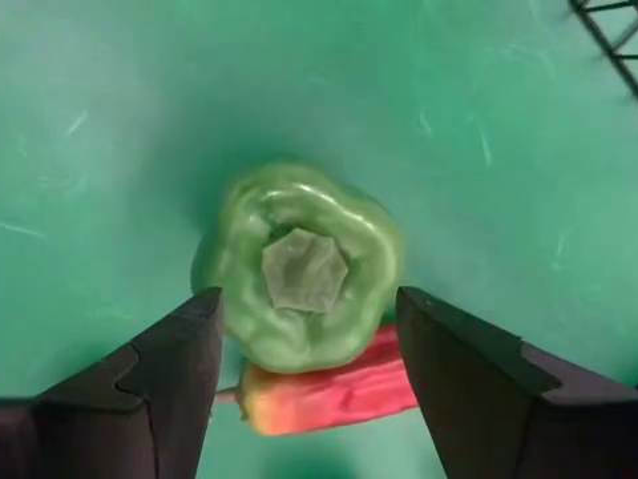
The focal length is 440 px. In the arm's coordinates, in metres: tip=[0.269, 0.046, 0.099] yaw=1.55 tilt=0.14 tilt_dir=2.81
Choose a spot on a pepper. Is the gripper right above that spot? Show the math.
Pepper: at (306, 260)
Spot straight below the gripper: (306, 268)
Error right in the image ≈ 0.001 m
Error up in the image ≈ 0.003 m
Image right, in the arm's axes = (cos(yaw), sin(yaw)) = (cos(1.55), sin(1.55)) = (0.021, 1.000)
Image up, in the arm's axes = (-sin(yaw), cos(yaw)) = (-1.000, 0.021)
Move = error right × image right + error up × image up = 0.001 × (0.021, 1.000) + 0.003 × (-1.000, 0.021) = (-0.003, 0.001) m
Target = tip + move = (0.269, 0.046) + (-0.003, 0.001) = (0.266, 0.047) m
Distance to move = √((-0.003)² + 0.001²) = 0.003 m
Lined up (within 0.02 m)? 0.003 < 0.02, so yes
